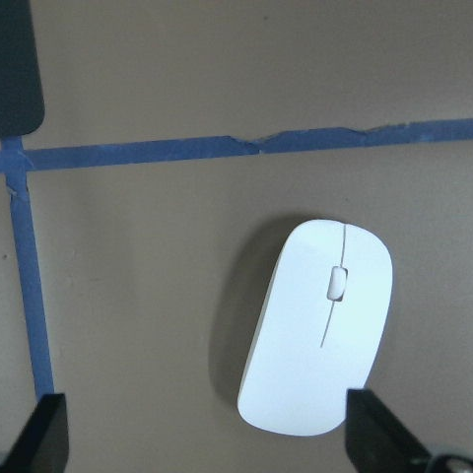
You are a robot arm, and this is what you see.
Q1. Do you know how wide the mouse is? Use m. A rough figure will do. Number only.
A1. 0.06

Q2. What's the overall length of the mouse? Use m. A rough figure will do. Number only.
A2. 0.11

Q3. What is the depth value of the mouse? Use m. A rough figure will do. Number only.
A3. 0.21

